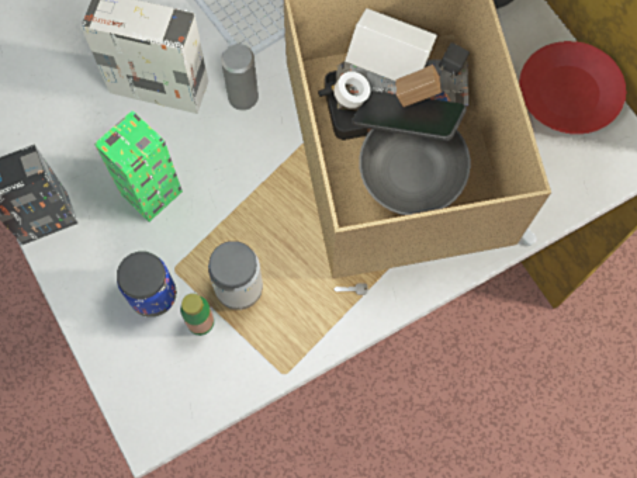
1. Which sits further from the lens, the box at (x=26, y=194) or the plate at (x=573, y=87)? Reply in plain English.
From the camera's viewpoint, the farther of the plate at (x=573, y=87) and the box at (x=26, y=194) is the plate.
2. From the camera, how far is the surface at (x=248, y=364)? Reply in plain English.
The surface at (x=248, y=364) has a depth from the camera of 138 cm.
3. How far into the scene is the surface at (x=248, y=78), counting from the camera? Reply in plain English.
The surface at (x=248, y=78) lies at roughly 143 cm from the camera.
